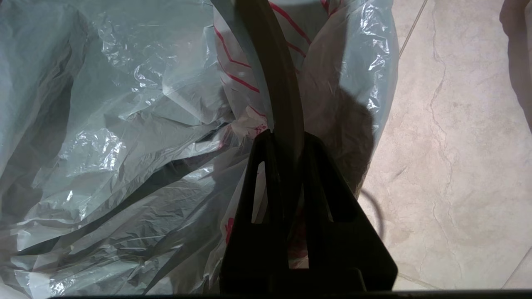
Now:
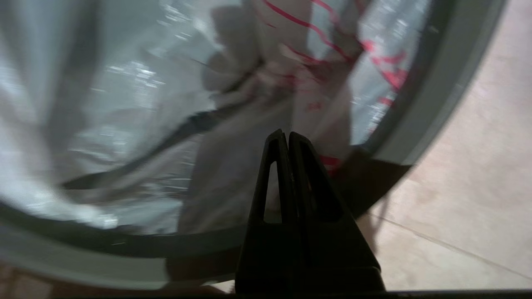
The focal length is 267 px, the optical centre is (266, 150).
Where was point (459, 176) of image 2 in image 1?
[430, 215]
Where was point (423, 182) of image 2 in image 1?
[396, 221]
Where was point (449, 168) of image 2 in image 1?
[420, 207]
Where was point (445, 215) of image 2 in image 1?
[421, 254]
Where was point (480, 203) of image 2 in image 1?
[454, 241]
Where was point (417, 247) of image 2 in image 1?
[397, 287]
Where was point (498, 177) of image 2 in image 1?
[468, 216]
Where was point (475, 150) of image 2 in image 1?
[443, 189]
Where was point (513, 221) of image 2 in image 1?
[488, 259]
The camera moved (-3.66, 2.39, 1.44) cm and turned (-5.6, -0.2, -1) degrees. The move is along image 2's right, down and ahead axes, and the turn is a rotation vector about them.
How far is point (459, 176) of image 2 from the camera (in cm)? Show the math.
Same point in image 1: (430, 215)
Lens distortion: small
Corrected for the turn = (430, 215) rotated by (5.6, 0.2, 1) degrees = (427, 191)
Parallax in x = 427 − 459 = -32 px
Pixels from centre = 427 − 266 = 161 px
Depth = (focal length × move right − pixels from centre × move ahead) / parallax = (267 × (-3.66) − 161 × 1.44) / (-32) = (-977.22 − 231.84) / (-32) = -1209.06 / (-32) = 37.8 cm
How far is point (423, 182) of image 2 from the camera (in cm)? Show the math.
Same point in image 1: (396, 221)
Lens distortion: small
Corrected for the turn = (396, 221) rotated by (5.6, 0.2, 1) degrees = (393, 196)
Parallax in x = 393 − 423 = -30 px
Pixels from centre = 393 − 266 = 127 px
Depth = (focal length × move right − pixels from centre × move ahead) / parallax = (267 × (-3.66) − 127 × 1.44) / (-30) = (-977.22 − 182.88) / (-30) = -1160.1 / (-30) = 38.7 cm
